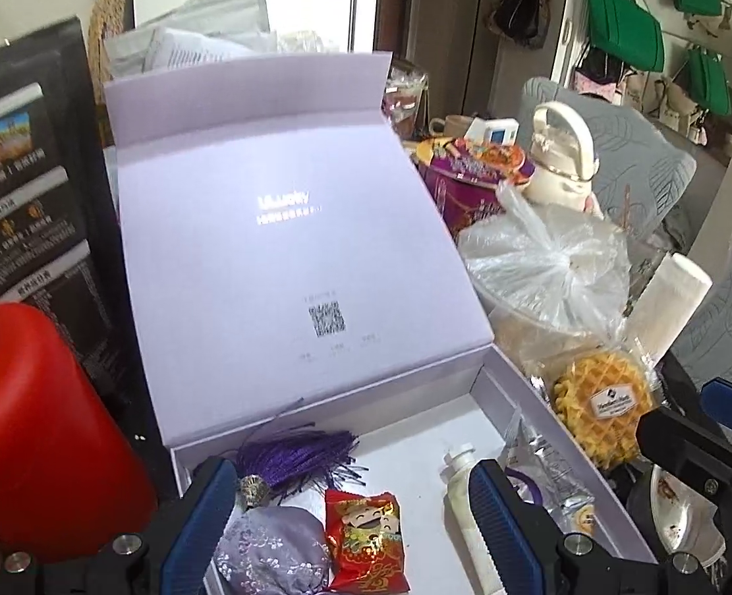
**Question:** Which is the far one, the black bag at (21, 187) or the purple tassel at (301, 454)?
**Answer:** the purple tassel

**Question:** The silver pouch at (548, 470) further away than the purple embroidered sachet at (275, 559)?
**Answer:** yes

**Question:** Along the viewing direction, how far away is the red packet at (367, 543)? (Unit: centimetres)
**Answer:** around 18.3 centimetres

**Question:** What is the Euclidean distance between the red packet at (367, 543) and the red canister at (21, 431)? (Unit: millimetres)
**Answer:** around 173 millimetres

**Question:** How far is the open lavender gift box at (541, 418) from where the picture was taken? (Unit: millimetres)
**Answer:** around 238 millimetres

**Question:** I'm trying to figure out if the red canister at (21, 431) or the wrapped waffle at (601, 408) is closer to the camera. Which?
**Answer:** the red canister

